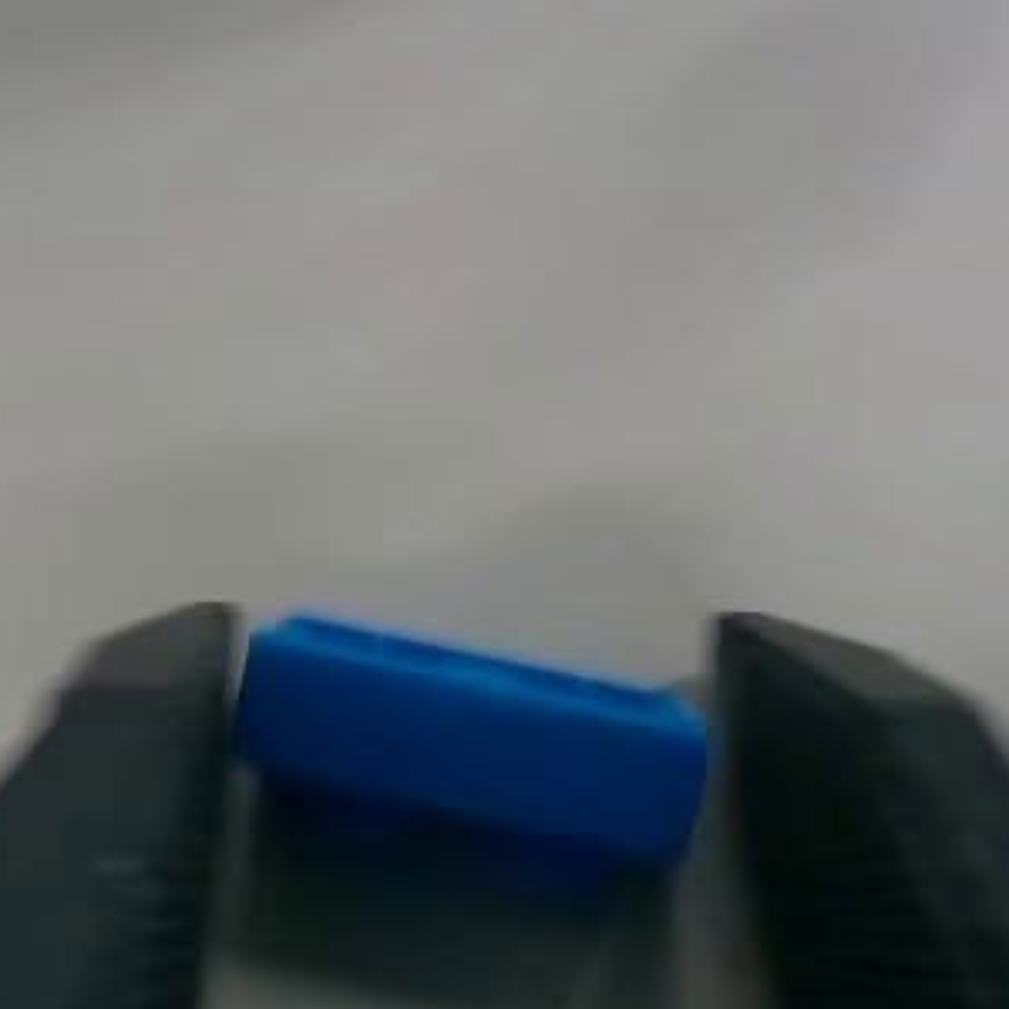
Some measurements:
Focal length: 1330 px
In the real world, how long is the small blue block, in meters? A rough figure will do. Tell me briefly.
Approximately 0.03 meters.
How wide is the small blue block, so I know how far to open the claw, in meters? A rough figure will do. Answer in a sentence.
I'd say 0.01 meters.
